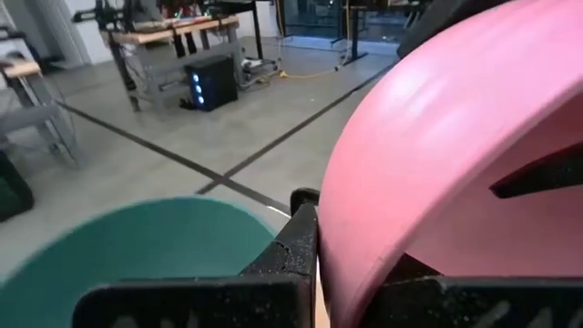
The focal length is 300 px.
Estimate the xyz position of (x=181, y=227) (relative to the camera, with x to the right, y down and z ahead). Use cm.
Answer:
(-8.1, 4.4, 21.2)

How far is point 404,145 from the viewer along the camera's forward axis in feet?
0.212

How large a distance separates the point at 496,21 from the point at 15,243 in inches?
99.72

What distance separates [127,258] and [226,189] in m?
2.032

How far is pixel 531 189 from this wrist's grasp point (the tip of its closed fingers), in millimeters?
92

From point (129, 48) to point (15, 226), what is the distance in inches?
83.27

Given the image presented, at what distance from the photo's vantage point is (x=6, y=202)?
6.741 feet

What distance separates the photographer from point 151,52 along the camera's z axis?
311.6cm

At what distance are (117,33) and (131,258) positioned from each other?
3.673 metres

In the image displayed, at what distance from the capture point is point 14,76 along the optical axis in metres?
2.083

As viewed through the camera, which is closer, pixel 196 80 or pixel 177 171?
pixel 177 171

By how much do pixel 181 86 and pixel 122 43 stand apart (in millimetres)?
713

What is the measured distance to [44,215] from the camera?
2.039 meters

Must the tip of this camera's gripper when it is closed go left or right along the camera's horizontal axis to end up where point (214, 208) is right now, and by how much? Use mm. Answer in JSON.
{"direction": "left", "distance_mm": 67}

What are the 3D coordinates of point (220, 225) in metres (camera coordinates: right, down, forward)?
(-0.052, 0.042, 0.210)

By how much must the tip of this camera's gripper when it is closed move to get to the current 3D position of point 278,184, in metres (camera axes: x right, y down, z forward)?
(-0.130, 0.113, 2.098)

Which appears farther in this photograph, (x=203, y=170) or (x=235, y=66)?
(x=235, y=66)

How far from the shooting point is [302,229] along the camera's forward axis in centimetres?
8.3

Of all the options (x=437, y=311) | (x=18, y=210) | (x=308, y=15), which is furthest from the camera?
(x=308, y=15)

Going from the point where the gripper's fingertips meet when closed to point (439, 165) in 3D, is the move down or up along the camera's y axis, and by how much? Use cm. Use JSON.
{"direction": "up", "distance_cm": 1.9}

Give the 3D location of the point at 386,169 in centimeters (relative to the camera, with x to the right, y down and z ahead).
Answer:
(2.1, 0.1, 6.6)

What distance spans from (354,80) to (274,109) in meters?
1.540

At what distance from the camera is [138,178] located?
2.408 metres

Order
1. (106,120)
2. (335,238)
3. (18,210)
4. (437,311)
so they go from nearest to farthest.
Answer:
(437,311) < (335,238) < (18,210) < (106,120)

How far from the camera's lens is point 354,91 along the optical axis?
3983mm

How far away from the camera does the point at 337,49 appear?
491.7cm
